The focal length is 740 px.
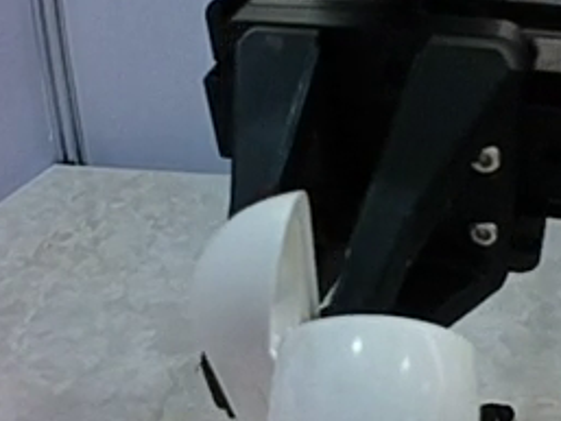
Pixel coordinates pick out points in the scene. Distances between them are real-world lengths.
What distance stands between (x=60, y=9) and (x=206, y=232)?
40.8cm

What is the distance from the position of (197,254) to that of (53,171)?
0.323m

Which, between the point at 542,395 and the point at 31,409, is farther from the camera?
the point at 31,409

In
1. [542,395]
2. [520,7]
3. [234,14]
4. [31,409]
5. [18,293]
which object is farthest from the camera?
[18,293]

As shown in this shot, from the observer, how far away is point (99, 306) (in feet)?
2.064

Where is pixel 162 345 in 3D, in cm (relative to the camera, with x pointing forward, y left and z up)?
(56.9, 9.2, -10.5)

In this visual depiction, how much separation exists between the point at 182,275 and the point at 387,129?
51.4 centimetres

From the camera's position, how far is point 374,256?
133 millimetres

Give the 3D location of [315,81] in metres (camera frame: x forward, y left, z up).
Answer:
(0.153, -0.007, 0.027)

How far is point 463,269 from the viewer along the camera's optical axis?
0.167m

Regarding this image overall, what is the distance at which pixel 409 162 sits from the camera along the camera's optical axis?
0.138 meters

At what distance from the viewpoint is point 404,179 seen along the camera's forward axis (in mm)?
137

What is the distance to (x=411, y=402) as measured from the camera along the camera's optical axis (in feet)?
0.239

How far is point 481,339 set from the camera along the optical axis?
53.5 centimetres

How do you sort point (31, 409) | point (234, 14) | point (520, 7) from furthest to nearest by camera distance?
point (31, 409) → point (234, 14) → point (520, 7)

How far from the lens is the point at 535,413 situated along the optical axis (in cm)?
45.4

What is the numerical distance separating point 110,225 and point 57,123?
0.291 metres

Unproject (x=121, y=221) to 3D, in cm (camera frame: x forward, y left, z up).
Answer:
(78.1, 17.0, -1.3)

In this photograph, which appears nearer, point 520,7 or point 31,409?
point 520,7

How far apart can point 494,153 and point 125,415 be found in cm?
40.7

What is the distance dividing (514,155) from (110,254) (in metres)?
0.603

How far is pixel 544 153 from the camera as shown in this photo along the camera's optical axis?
170mm
